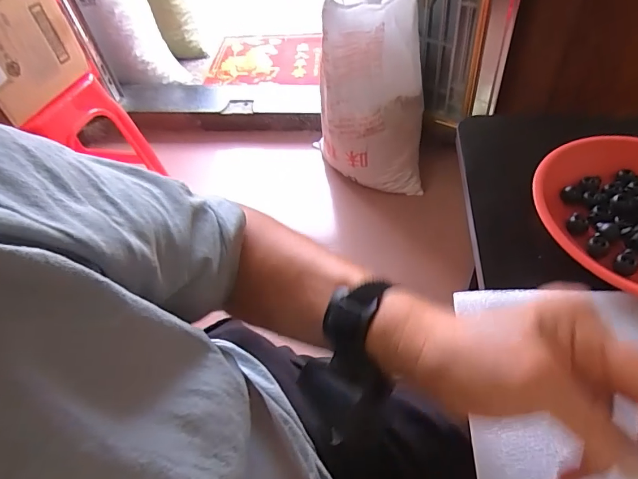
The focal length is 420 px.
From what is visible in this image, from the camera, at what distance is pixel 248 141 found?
1822 millimetres

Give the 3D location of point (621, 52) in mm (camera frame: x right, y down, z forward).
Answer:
(1076, -667, 1358)

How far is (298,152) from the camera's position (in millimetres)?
1769

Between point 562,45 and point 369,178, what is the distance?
0.910 m

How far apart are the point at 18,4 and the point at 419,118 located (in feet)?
3.476

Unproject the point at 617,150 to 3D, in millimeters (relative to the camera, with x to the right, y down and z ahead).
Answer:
(293, -88, 378)

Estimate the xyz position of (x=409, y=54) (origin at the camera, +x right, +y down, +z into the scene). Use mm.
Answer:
(264, -529, 1167)

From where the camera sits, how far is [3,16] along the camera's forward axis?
3.264ft

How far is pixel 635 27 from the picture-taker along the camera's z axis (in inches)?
50.67

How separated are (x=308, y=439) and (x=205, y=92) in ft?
5.714

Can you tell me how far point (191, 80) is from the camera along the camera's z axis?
6.965ft

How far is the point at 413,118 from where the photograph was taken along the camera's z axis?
1.324m

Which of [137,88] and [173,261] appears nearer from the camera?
[173,261]

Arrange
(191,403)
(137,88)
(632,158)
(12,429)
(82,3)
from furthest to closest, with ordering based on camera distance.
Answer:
1. (137,88)
2. (82,3)
3. (632,158)
4. (191,403)
5. (12,429)

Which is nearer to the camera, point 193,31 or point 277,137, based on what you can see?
point 277,137

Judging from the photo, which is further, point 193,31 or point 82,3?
point 193,31

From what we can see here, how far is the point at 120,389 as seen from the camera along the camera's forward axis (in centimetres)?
19.6

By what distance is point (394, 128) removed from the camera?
1.286m

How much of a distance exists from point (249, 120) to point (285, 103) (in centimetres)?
16.6

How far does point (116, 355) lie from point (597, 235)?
1.158ft

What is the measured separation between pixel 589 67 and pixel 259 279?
167.8cm

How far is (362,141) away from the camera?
1301 millimetres

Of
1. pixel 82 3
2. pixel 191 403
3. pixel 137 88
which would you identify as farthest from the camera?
pixel 137 88
